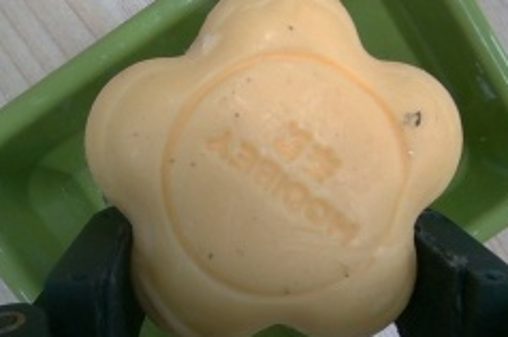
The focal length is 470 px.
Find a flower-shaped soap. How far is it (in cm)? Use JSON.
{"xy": [274, 141], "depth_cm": 6.6}
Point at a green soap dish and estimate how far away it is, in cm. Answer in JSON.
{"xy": [30, 199], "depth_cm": 12.0}
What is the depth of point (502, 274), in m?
0.069
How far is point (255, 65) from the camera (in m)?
0.067
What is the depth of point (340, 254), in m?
0.070
